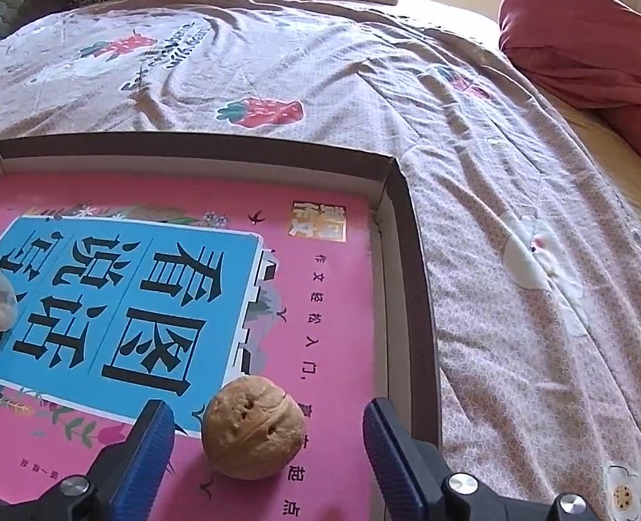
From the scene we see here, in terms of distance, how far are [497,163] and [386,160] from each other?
0.454 ft

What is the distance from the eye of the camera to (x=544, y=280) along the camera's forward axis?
0.669 ft

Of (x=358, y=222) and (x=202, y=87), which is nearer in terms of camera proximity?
(x=358, y=222)

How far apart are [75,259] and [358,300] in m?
0.148

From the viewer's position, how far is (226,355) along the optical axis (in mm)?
156

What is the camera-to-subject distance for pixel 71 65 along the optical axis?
0.389 metres

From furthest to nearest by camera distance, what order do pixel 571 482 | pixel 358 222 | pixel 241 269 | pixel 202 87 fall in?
pixel 202 87, pixel 358 222, pixel 241 269, pixel 571 482

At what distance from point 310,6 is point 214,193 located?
1.918 ft

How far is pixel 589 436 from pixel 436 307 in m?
0.103

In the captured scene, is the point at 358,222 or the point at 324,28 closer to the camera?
the point at 358,222

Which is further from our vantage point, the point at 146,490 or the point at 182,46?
the point at 182,46

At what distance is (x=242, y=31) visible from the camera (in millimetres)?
488

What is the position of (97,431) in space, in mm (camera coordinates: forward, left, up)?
(121, 83, -63)

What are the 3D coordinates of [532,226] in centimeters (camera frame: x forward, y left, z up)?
(25.7, -15.4, 2.8)

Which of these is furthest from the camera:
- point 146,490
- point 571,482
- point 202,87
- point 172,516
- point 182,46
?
point 182,46

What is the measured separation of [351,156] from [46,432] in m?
0.216

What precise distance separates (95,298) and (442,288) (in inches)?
6.89

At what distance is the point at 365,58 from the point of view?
17.07 inches

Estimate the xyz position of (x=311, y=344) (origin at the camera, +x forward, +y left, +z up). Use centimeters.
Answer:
(16.5, 0.3, -3.5)

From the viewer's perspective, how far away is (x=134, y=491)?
0.070 metres

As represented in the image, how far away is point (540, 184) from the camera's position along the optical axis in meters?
0.307

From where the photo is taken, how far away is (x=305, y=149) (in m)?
0.238

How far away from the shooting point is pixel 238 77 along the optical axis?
0.371 meters
